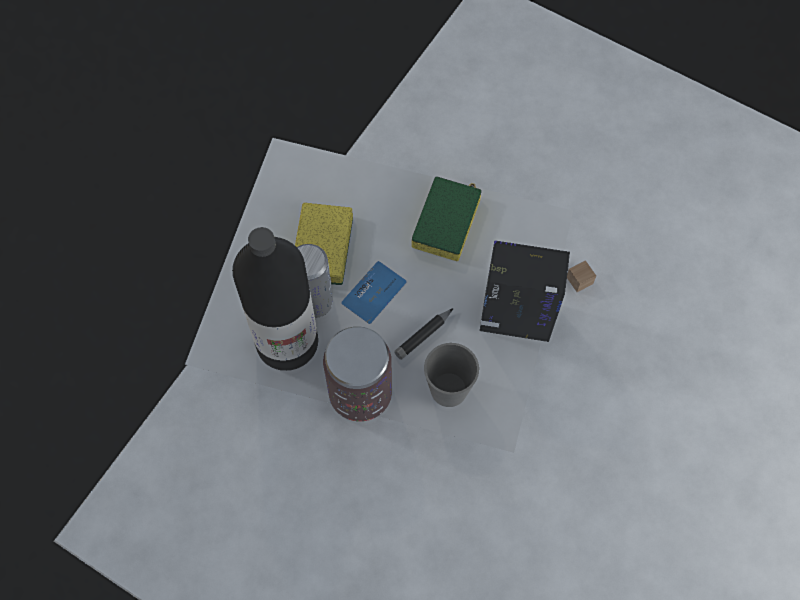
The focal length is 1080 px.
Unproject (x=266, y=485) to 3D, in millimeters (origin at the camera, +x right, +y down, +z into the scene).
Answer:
(-177, 246, 1431)

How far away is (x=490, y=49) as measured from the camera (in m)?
1.722

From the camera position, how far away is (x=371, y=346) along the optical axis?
136.1cm

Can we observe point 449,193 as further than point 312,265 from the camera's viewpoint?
Yes

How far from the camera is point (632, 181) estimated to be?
5.322 feet

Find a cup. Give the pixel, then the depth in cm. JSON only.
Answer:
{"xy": [451, 373], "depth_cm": 149.1}

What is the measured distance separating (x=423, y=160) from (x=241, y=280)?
0.459 metres

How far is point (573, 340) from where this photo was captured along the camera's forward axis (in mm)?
1516

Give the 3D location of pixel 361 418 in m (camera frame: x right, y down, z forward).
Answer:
(-0.052, 0.159, 1.449)

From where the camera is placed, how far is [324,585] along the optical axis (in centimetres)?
137.8

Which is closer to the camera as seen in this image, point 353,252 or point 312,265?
point 312,265

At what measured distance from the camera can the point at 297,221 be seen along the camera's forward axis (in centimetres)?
159.4

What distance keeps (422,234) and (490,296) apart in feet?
0.617

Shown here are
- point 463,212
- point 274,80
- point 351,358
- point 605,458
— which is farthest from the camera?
point 274,80

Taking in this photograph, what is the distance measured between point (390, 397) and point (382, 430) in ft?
0.151

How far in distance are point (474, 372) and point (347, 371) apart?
181mm

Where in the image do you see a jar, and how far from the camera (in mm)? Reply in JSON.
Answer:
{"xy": [358, 373], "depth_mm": 1346}

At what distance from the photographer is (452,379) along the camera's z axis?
1.488m

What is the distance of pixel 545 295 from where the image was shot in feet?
4.528
